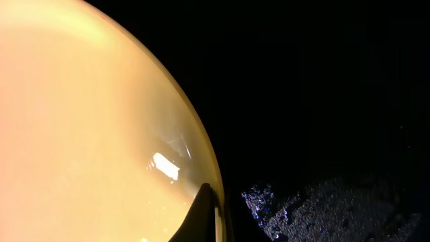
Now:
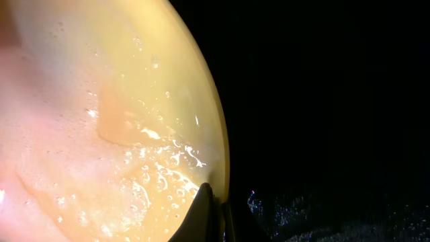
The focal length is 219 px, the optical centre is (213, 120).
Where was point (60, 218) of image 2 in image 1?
out of view
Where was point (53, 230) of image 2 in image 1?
out of view
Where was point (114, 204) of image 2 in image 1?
out of view
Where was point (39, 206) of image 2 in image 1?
out of view
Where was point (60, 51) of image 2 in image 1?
out of view
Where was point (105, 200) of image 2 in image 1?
out of view
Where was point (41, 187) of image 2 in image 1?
out of view
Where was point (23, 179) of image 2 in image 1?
out of view
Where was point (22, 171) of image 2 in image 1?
out of view
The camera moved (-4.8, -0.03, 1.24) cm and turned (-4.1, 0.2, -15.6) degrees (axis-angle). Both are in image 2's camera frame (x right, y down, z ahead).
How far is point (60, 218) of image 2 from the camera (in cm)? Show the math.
Same point in image 1: out of view, so can't triangulate
Estimated depth: about 11.2 cm
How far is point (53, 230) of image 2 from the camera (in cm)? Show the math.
Same point in image 1: out of view, so can't triangulate
Estimated depth: about 11.6 cm
